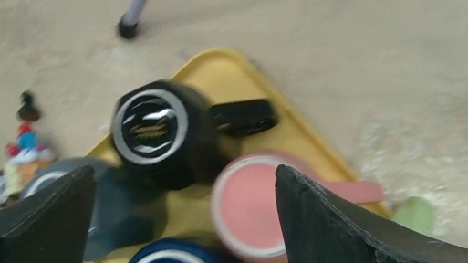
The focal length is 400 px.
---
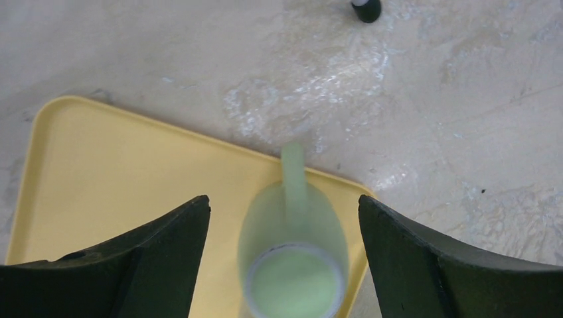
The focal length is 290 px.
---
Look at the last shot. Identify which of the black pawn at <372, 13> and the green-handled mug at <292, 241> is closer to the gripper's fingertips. The green-handled mug.
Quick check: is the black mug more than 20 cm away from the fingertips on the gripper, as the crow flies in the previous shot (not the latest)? No.
